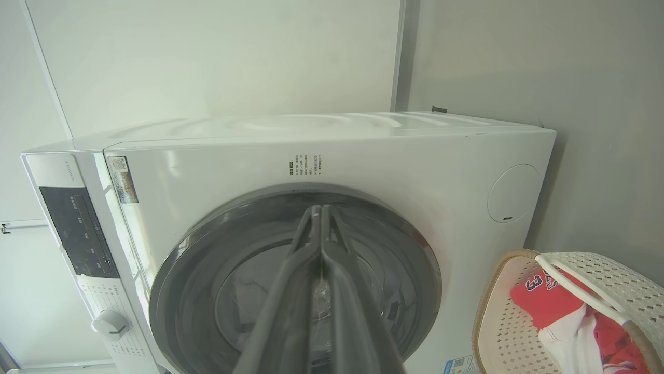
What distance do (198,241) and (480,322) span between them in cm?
49.8

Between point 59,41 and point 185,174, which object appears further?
point 59,41

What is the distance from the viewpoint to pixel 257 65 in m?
0.824

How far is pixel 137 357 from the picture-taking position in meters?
0.497

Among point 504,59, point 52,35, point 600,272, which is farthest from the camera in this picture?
point 52,35

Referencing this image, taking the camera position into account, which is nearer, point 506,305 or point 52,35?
point 506,305

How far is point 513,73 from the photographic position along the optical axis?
52.0 centimetres

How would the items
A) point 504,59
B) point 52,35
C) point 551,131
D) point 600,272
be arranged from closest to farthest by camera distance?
point 600,272
point 551,131
point 504,59
point 52,35

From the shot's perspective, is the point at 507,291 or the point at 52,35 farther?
the point at 52,35

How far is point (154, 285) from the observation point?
37.8cm

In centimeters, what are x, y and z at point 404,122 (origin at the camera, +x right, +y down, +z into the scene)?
(14.4, -16.9, 50.9)

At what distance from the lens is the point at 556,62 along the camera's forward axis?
42.8cm

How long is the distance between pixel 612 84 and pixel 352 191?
40.8cm

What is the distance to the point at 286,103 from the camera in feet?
2.895

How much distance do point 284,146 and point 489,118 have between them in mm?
507

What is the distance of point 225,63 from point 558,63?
852 mm

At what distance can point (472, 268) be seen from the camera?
1.584ft

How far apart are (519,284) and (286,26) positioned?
91.3 cm

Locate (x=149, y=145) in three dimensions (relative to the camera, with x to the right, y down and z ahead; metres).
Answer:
(-0.250, -0.084, 0.345)

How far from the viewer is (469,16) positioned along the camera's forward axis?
0.636 meters

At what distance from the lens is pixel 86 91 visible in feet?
2.527

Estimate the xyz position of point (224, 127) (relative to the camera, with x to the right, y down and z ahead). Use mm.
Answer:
(-202, -150, 481)

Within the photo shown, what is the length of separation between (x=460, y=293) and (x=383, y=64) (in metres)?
0.769
